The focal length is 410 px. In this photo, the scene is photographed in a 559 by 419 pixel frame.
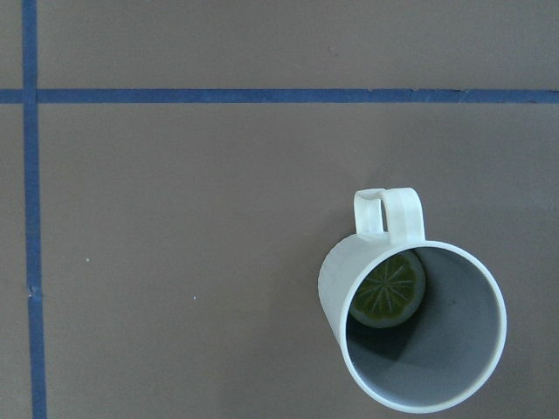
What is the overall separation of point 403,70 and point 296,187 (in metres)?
0.111

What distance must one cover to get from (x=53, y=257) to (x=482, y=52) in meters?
0.332

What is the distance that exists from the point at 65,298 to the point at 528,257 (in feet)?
1.082

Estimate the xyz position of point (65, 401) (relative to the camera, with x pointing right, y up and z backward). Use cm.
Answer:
(-15.0, -13.3, -28.3)

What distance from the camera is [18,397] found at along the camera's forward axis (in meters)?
0.281

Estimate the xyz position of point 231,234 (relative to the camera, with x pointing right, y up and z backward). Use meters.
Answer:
(-0.034, -0.016, -0.284)

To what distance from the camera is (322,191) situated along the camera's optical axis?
285mm

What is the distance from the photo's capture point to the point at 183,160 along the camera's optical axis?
0.280 m

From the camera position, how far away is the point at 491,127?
0.289 metres

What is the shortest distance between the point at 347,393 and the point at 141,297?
16.1cm

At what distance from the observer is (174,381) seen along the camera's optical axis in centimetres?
28.6

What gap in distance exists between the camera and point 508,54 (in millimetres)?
288

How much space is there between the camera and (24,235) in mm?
276

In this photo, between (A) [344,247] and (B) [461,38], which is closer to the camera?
(A) [344,247]

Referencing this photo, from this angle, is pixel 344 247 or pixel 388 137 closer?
pixel 344 247

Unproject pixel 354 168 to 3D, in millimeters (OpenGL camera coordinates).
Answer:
(52, 31, -286)

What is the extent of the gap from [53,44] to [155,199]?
4.86 inches

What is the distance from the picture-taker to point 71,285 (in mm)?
280

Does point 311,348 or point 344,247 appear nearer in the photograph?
point 344,247

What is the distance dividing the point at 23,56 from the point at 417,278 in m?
0.304

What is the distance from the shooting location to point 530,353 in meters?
0.297
